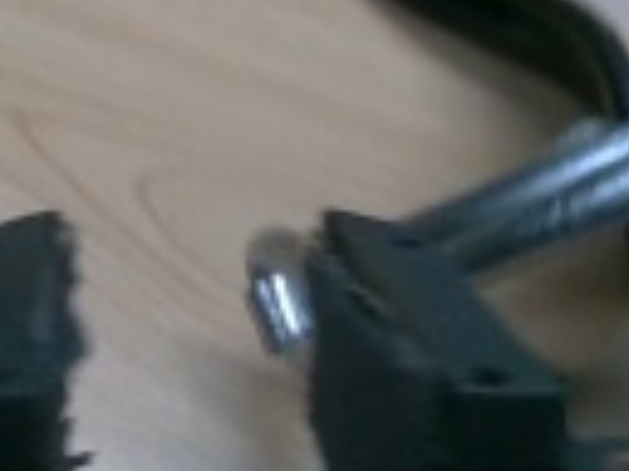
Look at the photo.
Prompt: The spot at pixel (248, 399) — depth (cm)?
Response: Roughly 16.4 centimeters from the viewpoint.

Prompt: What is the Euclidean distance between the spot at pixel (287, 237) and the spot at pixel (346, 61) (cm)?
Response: About 4.9 centimeters.

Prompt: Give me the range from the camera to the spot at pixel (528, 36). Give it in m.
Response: That's 0.210 meters.

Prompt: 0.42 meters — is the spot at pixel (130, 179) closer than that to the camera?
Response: yes

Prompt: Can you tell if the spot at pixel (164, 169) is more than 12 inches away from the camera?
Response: no

